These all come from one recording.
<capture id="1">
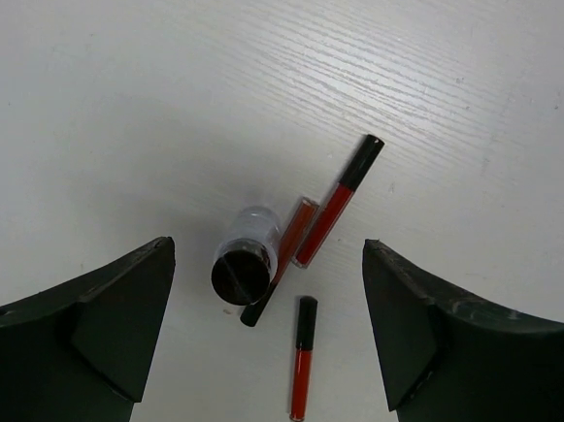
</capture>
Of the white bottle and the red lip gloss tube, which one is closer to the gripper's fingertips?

the white bottle

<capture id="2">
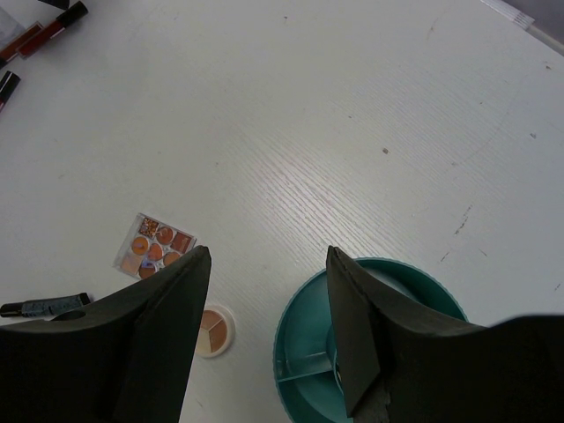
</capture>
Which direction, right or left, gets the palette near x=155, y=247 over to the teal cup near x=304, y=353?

right

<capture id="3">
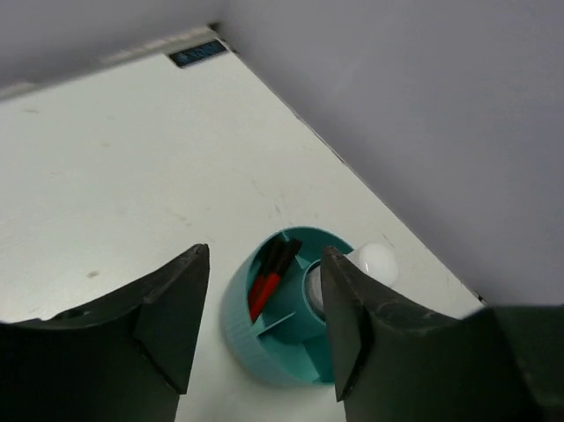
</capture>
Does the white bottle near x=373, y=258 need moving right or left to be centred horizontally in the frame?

left

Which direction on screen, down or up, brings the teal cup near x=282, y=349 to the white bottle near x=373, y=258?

up

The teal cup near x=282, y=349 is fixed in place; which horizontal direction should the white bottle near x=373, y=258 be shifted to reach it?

left

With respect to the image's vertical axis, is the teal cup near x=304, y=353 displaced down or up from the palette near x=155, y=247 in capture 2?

down

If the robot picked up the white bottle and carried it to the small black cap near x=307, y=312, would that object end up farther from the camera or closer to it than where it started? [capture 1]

farther

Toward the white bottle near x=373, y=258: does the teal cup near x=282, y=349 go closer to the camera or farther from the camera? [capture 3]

closer

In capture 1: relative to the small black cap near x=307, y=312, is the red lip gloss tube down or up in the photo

up

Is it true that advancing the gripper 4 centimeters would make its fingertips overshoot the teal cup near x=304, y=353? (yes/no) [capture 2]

yes

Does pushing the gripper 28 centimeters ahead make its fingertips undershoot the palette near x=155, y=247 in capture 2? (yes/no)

no

